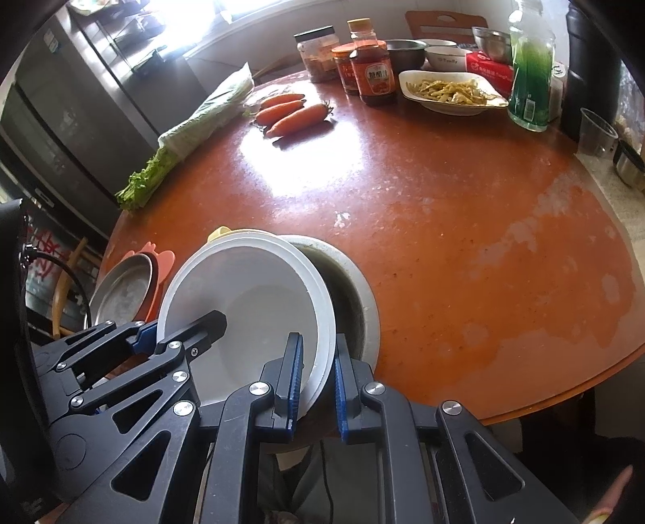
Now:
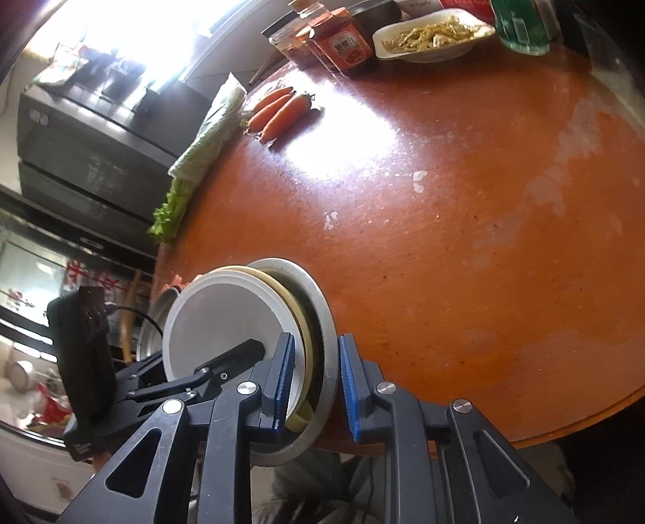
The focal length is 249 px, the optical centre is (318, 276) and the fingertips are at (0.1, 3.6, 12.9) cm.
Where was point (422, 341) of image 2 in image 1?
[428, 330]
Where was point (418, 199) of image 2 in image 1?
[426, 218]
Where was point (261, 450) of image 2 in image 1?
[270, 450]
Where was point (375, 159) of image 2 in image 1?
[388, 178]
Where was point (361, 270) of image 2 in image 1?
[373, 266]
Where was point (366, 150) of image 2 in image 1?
[379, 169]
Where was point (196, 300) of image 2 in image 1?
[216, 262]
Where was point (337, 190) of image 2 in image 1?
[349, 195]
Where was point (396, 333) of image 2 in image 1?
[405, 322]
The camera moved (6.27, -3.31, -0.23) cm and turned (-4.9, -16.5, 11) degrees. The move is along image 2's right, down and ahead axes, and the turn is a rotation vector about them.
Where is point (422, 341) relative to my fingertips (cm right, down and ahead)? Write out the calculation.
Match in image 1: (428, 330)
Lens distortion: small
Without the rotation = (428, 330) rotated by (4.9, 16.5, -11) degrees = (535, 283)
Shift in x = 535 − 422 = 113 px
Pixels from centre = 535 − 318 = 217 px
Depth = (focal length × move right − pixels from centre × move ahead) / shift = (249 × 6.27 − 217 × (-0.23)) / 113 = (1561.23 − (-49.91)) / 113 = 1611.14 / 113 = 14.3 cm
Right of the camera ≈ 6.5 cm
Down from the camera ≈ 4.1 cm
From the fingertips = (right, down, depth) − fingertips = (6.5, 4.1, 14.3) − (0.1, 3.6, 12.9) = (6.4, 0.5, 1.4) cm
Is that point where the fingertips would close? no
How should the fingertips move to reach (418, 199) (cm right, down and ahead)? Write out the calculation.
Match in image 1: (426, 218)
Lens distortion: small
Without the rotation = (426, 218) rotated by (4.9, 16.5, -11) degrees = (512, 149)
Shift in x = 512 − 418 = 94 px
Pixels from centre = 512 − 318 = 194 px
Depth = (focal length × move right − pixels from centre × move ahead) / shift = (249 × 6.27 − 194 × (-0.23)) / 94 = (1561.23 − (-44.62)) / 94 = 1605.85 / 94 = 17.1 cm
Right of the camera ≈ 7.5 cm
Down from the camera ≈ -5.8 cm
From the fingertips = (right, down, depth) − fingertips = (7.5, -5.8, 17.1) − (0.1, 3.6, 12.9) = (7.4, -9.4, 4.2) cm
Is that point where the fingertips would close? no
